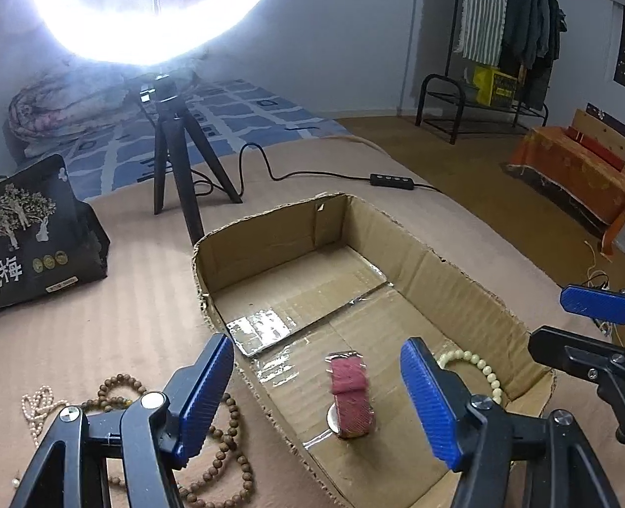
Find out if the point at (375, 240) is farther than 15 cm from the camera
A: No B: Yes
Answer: B: Yes
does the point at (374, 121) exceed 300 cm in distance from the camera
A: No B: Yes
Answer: A: No
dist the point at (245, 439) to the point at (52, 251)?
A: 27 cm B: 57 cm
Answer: A: 27 cm
